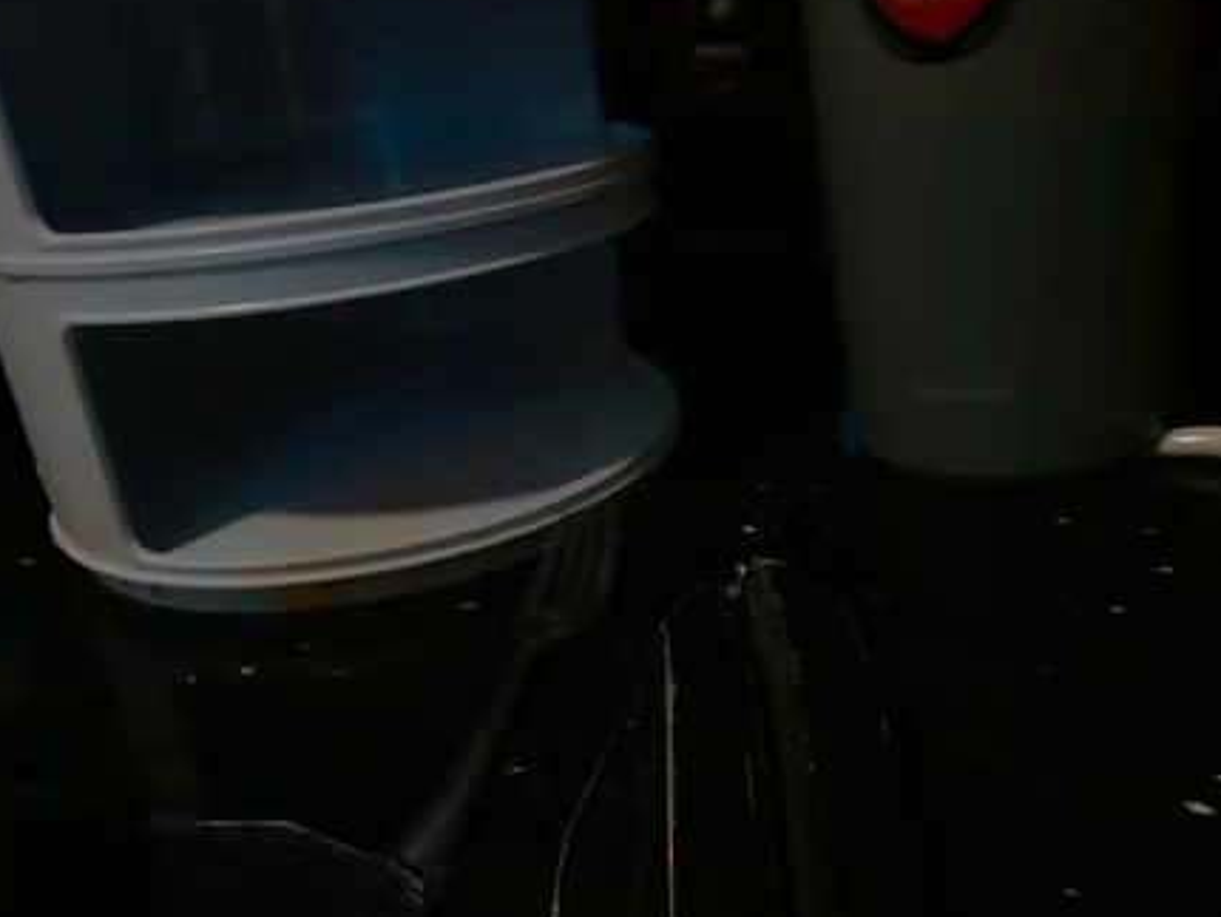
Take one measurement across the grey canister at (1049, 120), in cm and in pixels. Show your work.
True size ≈ 10.8 cm
Endpoints: (820, 131), (1183, 114)
Size in pixels = √((1183 - 820)² + (131 - 114)²) = 363 px
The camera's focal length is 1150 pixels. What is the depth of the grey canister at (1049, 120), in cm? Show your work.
Distance from the camera = focal length × true size / size in pixels = 1150 × 10.8 / 363 = 34.2 cm
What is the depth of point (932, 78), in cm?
33.3
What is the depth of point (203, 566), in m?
0.350
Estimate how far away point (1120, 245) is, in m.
0.351
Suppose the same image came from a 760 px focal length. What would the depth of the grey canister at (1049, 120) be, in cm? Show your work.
Distance from the camera = focal length × true size / size in pixels = 760 × 10.8 / 363 = 22.6 cm
